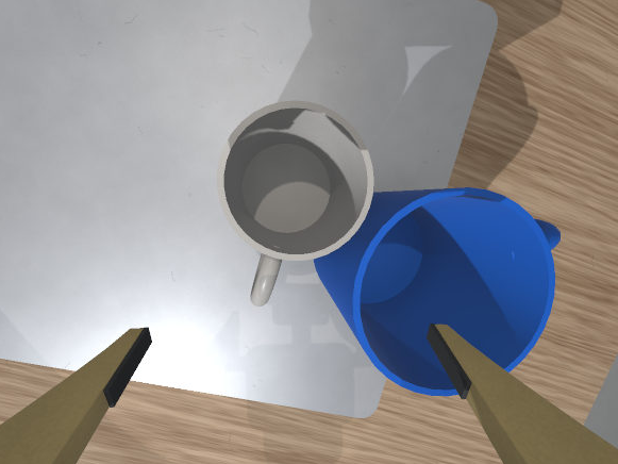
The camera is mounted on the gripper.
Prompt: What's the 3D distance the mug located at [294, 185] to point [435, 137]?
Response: 12 cm

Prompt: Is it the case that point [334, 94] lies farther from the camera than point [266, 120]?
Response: yes

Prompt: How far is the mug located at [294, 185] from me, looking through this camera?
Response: 21 cm

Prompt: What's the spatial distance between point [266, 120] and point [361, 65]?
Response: 12 cm

